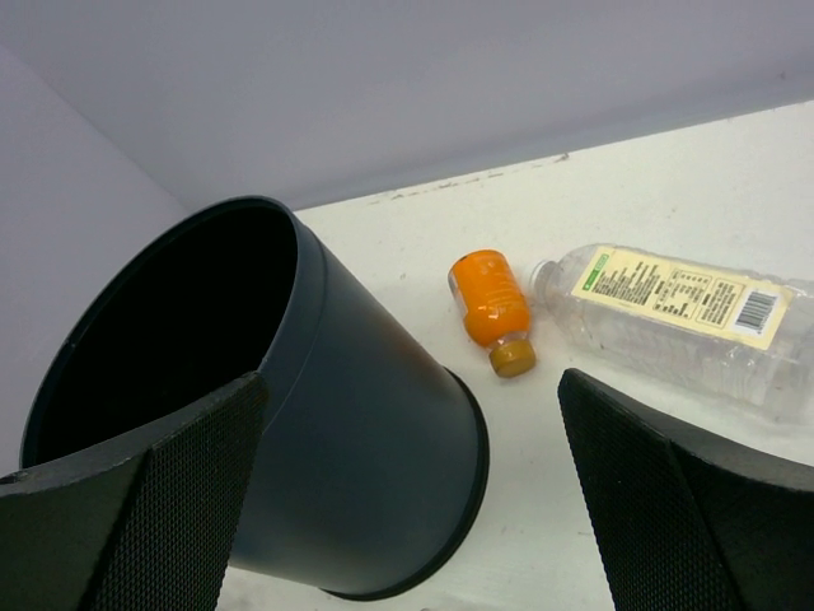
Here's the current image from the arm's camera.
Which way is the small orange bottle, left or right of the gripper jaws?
Right.

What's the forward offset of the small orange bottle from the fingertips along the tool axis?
0.234 metres.

